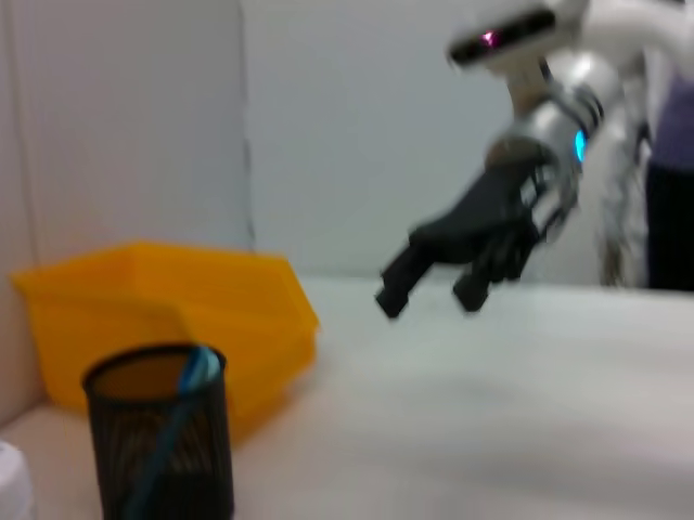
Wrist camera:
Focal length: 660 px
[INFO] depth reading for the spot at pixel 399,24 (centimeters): 84.6
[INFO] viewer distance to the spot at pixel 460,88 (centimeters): 84.6
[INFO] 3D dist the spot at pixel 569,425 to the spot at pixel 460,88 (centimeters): 47.9
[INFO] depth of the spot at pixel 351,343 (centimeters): 69.8
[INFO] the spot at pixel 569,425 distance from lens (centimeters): 52.0
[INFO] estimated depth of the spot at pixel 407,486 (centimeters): 44.6
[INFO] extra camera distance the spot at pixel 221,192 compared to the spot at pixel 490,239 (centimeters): 46.6
